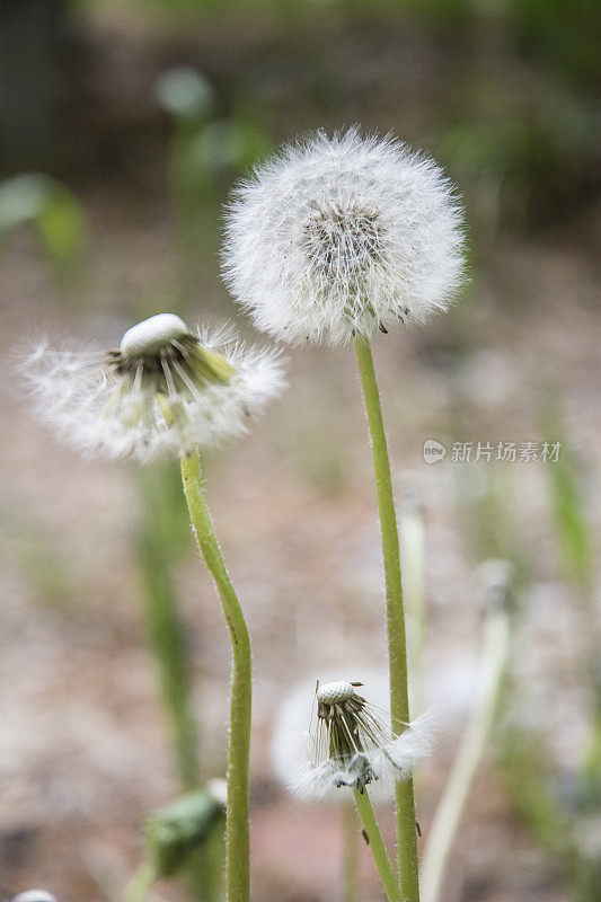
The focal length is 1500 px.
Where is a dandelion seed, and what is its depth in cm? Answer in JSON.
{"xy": [151, 390], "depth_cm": 25.6}
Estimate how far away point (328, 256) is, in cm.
27.0
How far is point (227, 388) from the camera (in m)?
0.26
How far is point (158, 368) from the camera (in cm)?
25.5
